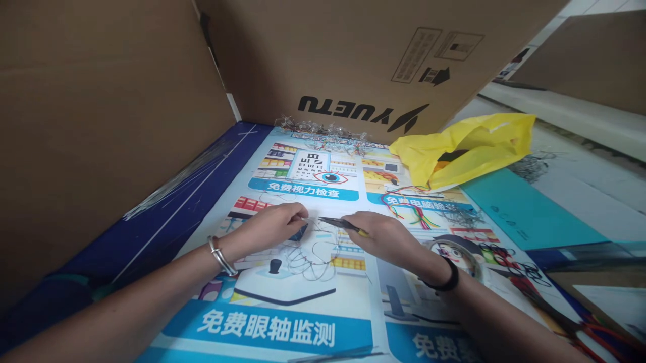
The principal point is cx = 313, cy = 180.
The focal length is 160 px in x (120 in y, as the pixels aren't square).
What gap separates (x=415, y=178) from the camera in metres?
0.40

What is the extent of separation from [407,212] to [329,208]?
0.17 metres

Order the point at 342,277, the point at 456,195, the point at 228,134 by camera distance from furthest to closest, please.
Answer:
the point at 228,134 → the point at 456,195 → the point at 342,277

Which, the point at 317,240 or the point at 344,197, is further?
the point at 344,197

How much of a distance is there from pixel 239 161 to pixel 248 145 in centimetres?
9.6

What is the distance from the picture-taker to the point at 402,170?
0.45 m

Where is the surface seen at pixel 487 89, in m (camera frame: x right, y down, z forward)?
(0.660, -0.458, 0.604)

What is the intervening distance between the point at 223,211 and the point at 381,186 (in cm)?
35.6

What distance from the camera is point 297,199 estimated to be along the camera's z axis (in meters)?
0.34

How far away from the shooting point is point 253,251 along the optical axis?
0.625ft

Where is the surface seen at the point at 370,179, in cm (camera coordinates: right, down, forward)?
(14.7, -0.2, 41.1)

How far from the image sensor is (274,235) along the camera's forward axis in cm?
20.3

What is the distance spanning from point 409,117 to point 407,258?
479mm

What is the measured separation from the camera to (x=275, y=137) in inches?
20.34

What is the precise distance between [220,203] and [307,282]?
237 mm

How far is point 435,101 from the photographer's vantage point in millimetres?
408

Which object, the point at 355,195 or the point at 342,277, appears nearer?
the point at 342,277

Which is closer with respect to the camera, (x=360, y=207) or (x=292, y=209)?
(x=292, y=209)

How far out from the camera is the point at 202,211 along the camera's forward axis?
0.30 meters

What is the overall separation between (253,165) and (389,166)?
37.8 cm

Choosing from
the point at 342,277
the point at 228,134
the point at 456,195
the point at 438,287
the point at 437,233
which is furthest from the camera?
the point at 228,134

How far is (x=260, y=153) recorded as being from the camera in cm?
44.9

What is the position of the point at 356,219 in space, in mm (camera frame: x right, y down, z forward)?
(64, 78, 233)
